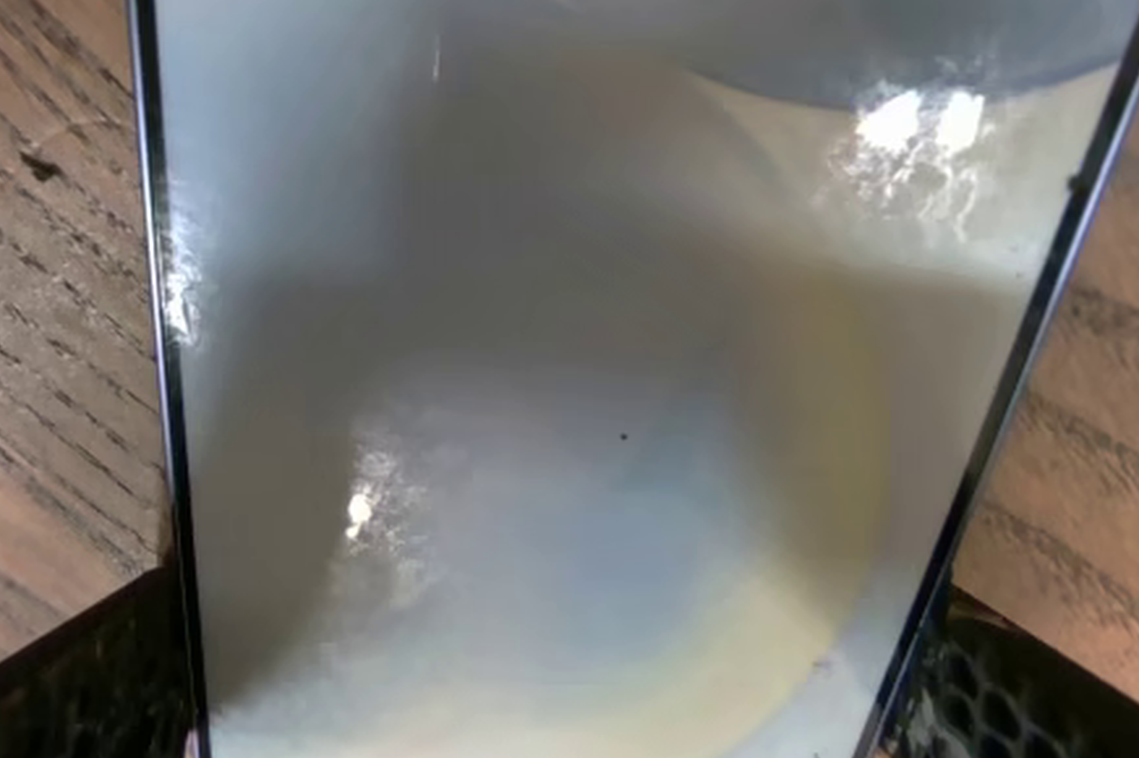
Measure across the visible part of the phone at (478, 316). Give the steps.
Actual span ≈ 8.5 cm
Endpoints: (158, 316), (1048, 316)
Apparent span = 1048 − 158 = 890 px
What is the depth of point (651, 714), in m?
0.099
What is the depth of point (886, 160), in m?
0.073
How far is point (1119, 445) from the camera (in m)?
0.087
